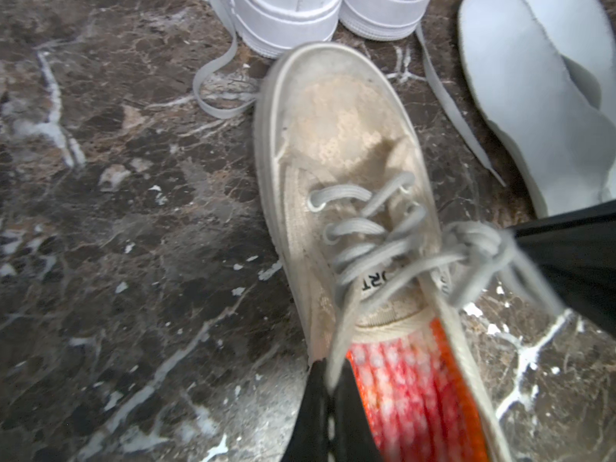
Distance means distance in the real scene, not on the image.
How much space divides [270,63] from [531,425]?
0.298m

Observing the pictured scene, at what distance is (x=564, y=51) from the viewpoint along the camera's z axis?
0.676 ft

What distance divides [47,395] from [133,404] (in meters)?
0.038

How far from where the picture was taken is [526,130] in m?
0.193

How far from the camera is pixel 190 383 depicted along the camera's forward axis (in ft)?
0.474

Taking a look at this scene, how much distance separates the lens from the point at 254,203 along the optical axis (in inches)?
6.55

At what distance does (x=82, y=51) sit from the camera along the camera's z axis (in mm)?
165

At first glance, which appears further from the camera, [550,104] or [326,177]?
[550,104]

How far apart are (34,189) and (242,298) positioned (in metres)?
0.123

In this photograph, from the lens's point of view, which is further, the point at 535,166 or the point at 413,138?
the point at 535,166

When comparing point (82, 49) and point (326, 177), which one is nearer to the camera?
point (326, 177)

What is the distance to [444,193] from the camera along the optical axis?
191 mm

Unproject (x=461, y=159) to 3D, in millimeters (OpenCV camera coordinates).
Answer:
(124, -54, 199)

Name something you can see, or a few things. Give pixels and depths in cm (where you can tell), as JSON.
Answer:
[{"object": "red-orange insole", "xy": [405, 385], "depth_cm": 10.3}, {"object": "knotted laces", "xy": [477, 244]}]

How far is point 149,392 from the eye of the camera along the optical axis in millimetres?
141

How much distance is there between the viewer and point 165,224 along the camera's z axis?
0.156 m

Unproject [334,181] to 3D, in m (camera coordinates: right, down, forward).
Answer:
(0.014, -0.024, 0.129)

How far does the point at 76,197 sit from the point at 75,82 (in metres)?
0.067
